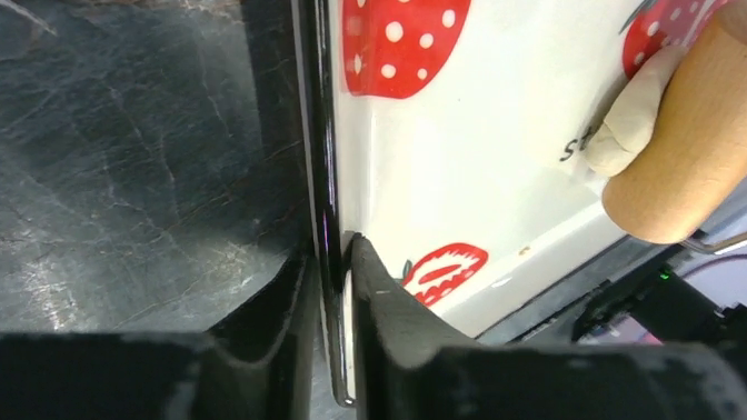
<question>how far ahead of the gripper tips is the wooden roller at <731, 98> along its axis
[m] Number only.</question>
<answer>0.048</answer>
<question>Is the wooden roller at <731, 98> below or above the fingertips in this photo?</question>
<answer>above</answer>
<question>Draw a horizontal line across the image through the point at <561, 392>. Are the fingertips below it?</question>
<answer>no</answer>
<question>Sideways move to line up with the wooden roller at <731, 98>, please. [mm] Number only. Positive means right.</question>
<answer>+138</answer>
